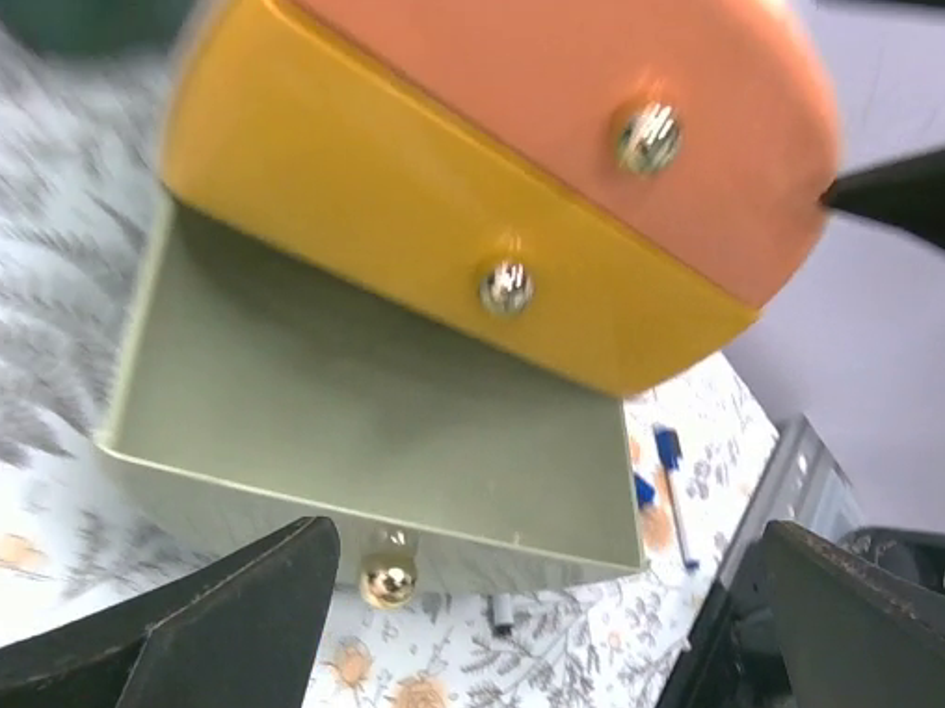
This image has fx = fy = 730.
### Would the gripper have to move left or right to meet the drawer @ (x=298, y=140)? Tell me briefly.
Left!

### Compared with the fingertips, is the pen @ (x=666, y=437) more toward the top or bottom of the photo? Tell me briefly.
The pen @ (x=666, y=437) is closer to the top edge than the fingertips.

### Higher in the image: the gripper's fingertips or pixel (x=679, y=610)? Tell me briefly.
In the image, the gripper's fingertips appear higher than pixel (x=679, y=610).

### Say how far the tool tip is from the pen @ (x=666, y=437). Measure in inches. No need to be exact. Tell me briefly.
About 15 inches straight-line.

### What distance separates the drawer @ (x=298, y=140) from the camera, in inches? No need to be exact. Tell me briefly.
9 inches, roughly.

